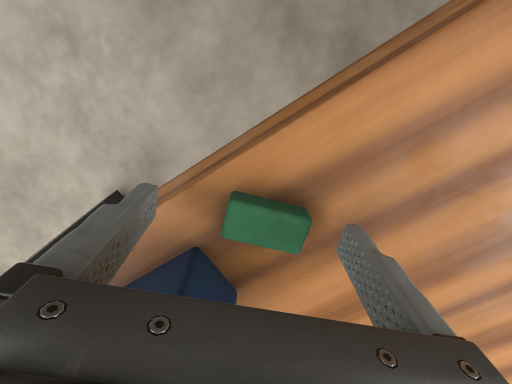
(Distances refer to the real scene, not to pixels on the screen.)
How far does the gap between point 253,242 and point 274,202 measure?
27 mm

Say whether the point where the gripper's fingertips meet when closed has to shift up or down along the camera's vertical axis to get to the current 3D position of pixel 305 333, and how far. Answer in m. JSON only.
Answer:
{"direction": "down", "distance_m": 0.016}

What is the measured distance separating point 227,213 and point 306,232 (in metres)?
0.05

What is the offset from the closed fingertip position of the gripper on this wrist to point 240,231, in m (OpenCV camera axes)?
(-0.007, 0.007, -0.001)

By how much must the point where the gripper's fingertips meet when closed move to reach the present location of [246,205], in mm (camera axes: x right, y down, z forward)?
(-3, -8, -6)

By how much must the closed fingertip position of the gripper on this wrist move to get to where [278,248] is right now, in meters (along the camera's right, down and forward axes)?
(0.016, 0.018, 0.004)

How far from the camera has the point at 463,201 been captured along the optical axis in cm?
16.6

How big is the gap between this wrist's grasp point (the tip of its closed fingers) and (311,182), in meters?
0.04

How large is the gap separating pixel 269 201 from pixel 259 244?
1.03 inches

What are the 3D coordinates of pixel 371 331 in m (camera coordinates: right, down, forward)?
(0.029, 0.035, 0.065)

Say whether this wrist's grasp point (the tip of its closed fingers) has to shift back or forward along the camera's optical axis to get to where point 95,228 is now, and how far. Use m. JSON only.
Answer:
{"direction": "back", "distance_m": 0.056}

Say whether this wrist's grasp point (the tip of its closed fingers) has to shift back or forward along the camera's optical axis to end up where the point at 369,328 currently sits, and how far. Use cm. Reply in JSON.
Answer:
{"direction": "back", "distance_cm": 8.6}

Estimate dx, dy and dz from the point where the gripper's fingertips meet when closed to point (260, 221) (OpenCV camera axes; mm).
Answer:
(5, 1, -3)

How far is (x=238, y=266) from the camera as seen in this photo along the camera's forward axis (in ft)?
0.60

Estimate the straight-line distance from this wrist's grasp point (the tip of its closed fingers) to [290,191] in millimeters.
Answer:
30

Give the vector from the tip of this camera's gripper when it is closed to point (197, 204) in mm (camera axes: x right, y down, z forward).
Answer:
(-35, -8, 12)

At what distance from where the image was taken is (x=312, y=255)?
180 millimetres

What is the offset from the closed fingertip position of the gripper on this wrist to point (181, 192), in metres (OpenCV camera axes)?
(-0.044, -0.016, 0.009)

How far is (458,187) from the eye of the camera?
162 millimetres

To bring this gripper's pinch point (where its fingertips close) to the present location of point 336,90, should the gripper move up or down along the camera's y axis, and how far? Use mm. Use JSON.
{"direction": "up", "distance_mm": 73}
